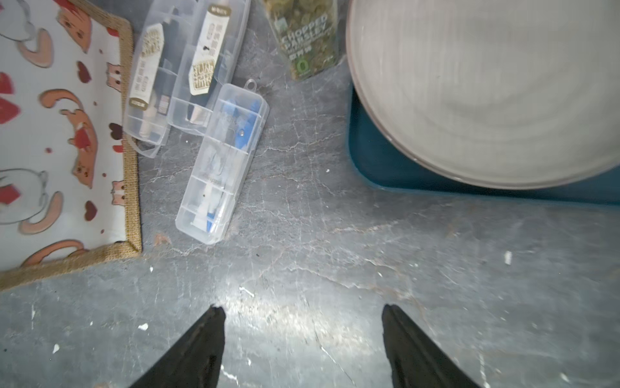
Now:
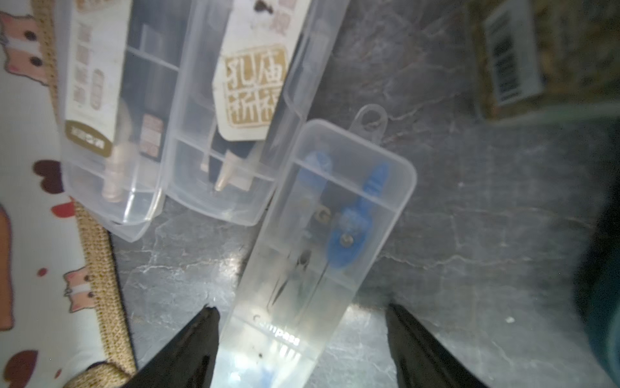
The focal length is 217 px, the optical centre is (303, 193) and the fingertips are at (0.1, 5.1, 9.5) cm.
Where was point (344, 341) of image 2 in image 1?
[255, 200]
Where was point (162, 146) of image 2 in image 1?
[168, 107]
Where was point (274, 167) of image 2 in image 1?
[213, 106]
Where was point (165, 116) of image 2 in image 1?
[170, 94]
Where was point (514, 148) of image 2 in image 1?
[311, 91]
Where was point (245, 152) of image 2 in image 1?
[201, 101]
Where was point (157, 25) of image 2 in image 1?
[170, 59]
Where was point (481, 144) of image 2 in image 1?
[298, 91]
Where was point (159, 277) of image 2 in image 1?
[161, 183]
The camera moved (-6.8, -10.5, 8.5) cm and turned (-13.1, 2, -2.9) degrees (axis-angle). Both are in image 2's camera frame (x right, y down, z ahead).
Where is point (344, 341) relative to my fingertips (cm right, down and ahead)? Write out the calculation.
Match in image 1: (255, 200)
Lens distortion: small
Without the rotation = (255, 200) rotated by (13.1, -2, 2.9) degrees = (247, 147)
Shift in y = 147 - 341 = -194 px
Pixels from centre = 147 - 193 = -46 px
Depth = (focal length * move down - pixels from centre * move ahead) / shift = (217 * (-10.5) - (-46) * 8.5) / (-194) = (-2278.5 - (-391)) / (-194) = -1887.5 / (-194) = 9.7 cm
Right of the camera ≈ 1.9 cm
Down from the camera ≈ 6.2 cm
Offset = (right, down, depth) - fingertips = (1.9, 6.2, 9.7) - (0.1, 5.1, 9.5) = (1.8, 1.1, 0.2) cm
Is that point where the fingertips would close? maybe
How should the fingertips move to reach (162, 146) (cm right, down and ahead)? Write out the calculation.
Match in image 1: (168, 107)
Lens distortion: small, but non-square pixels can throw off triangulation
Depth by eye ≈ 8.8 cm
Right of the camera = (x - centre x) * depth / focal length = (162 - 303) * 8.8 / 217 = -5.7 cm
Down from the camera = (y - centre y) * depth / focal length = (146 - 193) * 8.8 / 217 = -1.9 cm
Offset = (right, down, depth) - fingertips = (-5.7, -1.9, 8.8) - (0.1, 5.1, 9.5) = (-5.8, -7.0, -0.7) cm
Is that point where the fingertips would close? no
